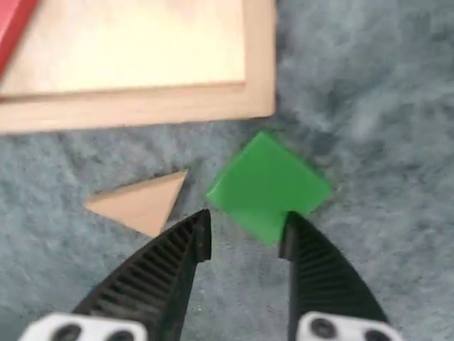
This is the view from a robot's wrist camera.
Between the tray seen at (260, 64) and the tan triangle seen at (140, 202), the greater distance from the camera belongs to the tan triangle.
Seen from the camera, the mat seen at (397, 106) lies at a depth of 11.7 centimeters.
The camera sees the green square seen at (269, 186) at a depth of 12.3 centimeters.
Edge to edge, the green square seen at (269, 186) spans 3.1 centimeters.
